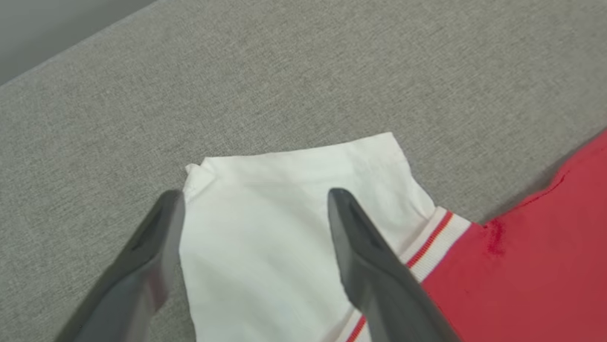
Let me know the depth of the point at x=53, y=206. 18.1 cm
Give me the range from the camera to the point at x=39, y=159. 18.9 cm
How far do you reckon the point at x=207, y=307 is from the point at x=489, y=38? 22.9 cm
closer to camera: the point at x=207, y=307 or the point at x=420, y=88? the point at x=207, y=307
